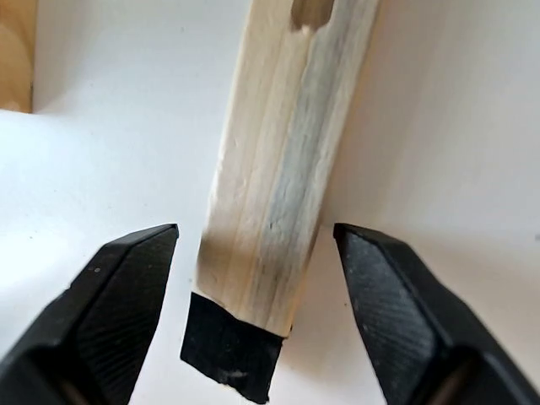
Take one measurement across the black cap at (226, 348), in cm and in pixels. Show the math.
True size ≈ 3.7 cm
Opposite edges: (187, 328), (273, 372)
Apparent size = √((273 - 187)² + (372 - 328)²) = 97 px
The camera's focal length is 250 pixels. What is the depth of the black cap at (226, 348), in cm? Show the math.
Depth = focal length · true size / apparent size = 250 · 3.7 / 97 = 9.5 cm
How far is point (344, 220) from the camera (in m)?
0.10
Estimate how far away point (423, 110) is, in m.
0.08
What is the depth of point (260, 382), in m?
0.10
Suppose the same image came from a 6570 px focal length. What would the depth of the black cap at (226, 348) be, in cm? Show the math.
Depth = focal length · true size / apparent size = 6570 · 3.7 / 97 = 250.6 cm
